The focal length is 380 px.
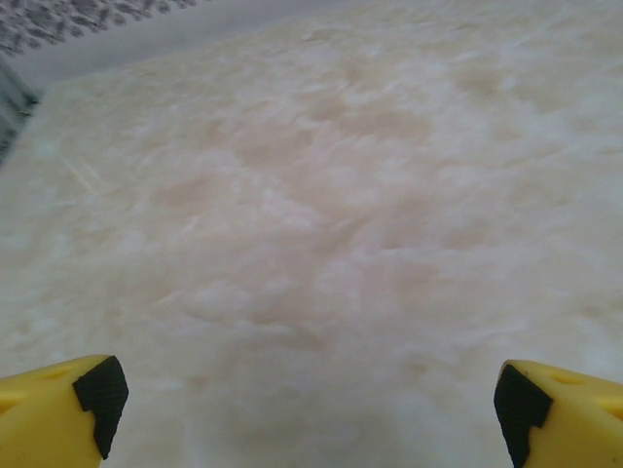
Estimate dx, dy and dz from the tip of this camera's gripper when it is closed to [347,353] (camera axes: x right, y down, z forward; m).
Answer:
(0.022, 0.030, 0.117)

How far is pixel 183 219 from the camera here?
301 millimetres

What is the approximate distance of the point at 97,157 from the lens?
38.0 cm

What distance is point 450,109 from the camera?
1.035 feet

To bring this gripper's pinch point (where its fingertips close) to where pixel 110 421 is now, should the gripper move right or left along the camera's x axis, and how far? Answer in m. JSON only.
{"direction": "left", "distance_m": 0.047}

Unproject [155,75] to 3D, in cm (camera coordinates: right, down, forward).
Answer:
(-18.1, -19.5, 46.0)

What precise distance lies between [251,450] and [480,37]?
0.403m

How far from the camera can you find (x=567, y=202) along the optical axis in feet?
0.789

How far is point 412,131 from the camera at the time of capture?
1.014 ft

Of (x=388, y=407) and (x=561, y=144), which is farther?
(x=561, y=144)

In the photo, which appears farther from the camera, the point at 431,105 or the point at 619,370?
the point at 431,105

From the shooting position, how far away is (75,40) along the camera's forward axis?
0.490 meters

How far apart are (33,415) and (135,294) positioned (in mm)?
212

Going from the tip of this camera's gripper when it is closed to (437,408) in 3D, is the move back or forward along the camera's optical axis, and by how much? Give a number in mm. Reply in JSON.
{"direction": "forward", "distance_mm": 92}

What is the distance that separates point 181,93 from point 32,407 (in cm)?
41.3

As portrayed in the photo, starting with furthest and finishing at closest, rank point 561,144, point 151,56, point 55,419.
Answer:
1. point 151,56
2. point 561,144
3. point 55,419

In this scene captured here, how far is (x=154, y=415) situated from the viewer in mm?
211

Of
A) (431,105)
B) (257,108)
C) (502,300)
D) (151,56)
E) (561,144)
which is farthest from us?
(151,56)

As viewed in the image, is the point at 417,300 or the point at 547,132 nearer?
the point at 417,300

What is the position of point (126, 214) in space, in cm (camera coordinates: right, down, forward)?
(-15.0, -1.9, 31.9)

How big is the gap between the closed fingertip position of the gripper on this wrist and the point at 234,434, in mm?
129

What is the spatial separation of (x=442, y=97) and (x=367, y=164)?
9.8 cm

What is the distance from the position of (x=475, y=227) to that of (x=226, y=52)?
1.211 feet

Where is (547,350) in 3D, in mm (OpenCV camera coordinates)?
(122, 57, 191)

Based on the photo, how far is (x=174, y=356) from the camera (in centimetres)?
23.1

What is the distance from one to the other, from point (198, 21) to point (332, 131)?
0.953 feet

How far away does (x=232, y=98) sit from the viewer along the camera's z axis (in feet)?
1.288
